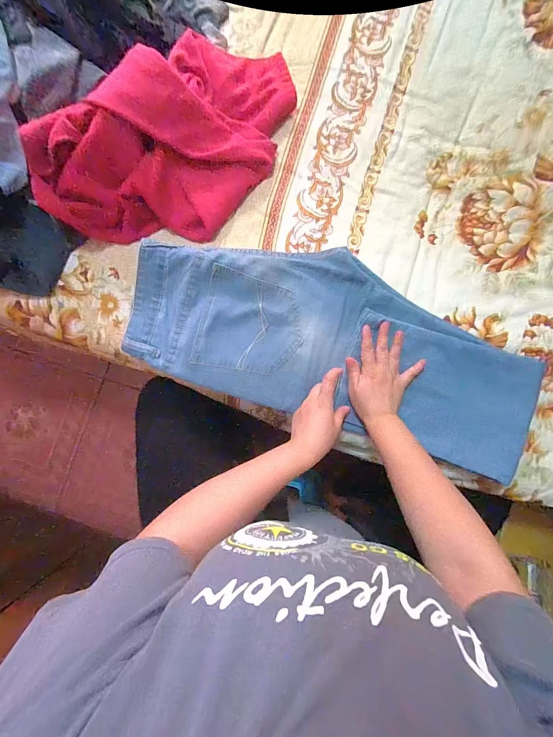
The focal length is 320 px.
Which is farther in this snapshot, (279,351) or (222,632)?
(279,351)

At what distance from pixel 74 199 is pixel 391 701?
2.138 feet

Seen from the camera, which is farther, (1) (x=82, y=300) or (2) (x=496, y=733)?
(1) (x=82, y=300)

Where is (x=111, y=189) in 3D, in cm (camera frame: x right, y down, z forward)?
(-25.0, -27.2, 48.1)

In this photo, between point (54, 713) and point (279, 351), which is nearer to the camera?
point (54, 713)

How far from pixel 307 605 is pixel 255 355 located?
34.0 cm

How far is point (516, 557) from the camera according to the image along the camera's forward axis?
2.296 ft

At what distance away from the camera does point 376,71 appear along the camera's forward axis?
1.795 ft

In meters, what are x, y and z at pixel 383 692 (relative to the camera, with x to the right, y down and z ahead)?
(0.065, 0.197, 0.193)

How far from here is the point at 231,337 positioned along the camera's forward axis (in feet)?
1.662

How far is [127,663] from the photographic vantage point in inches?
7.29

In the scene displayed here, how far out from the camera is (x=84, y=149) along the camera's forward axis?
443mm

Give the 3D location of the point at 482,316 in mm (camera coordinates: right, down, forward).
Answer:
(338, -85, 519)

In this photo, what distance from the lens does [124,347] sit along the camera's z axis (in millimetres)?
497

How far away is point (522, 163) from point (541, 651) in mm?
679

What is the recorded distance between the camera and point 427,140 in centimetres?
55.5

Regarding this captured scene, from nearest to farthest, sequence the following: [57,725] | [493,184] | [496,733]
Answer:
[57,725]
[496,733]
[493,184]

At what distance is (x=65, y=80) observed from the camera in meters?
0.444

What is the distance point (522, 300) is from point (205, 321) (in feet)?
1.707

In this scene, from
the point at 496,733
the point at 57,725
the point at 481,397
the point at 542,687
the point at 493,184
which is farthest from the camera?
the point at 493,184

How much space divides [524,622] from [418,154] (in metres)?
0.650

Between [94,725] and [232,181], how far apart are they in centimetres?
60.5

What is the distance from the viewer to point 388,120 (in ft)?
1.805
